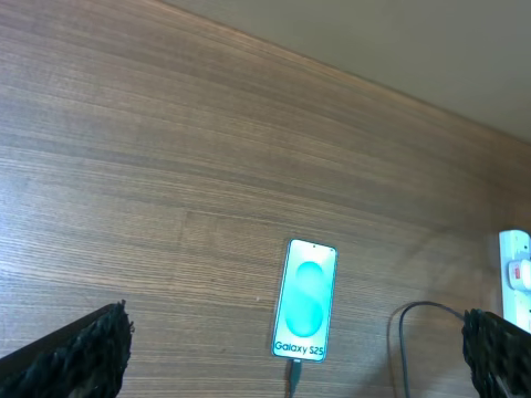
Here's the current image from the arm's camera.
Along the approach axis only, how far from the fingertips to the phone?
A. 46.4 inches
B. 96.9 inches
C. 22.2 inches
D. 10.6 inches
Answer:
D.
